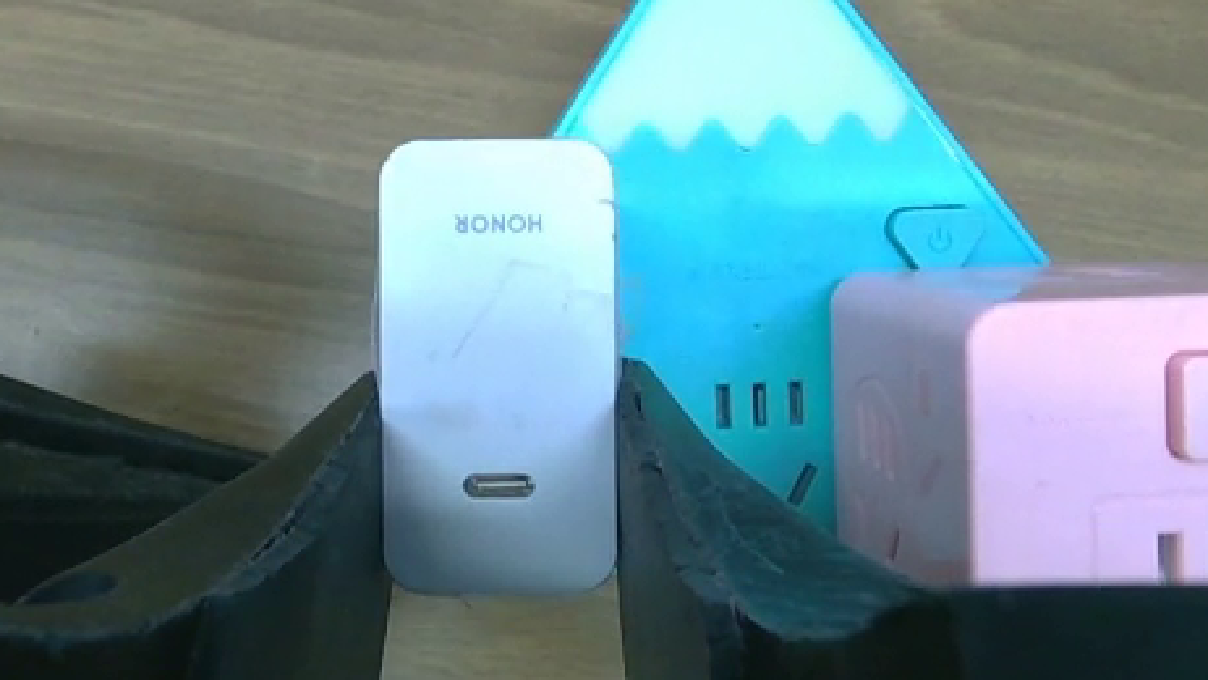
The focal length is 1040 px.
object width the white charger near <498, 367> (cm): 3
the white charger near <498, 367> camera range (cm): 12
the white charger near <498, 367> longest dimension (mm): 55
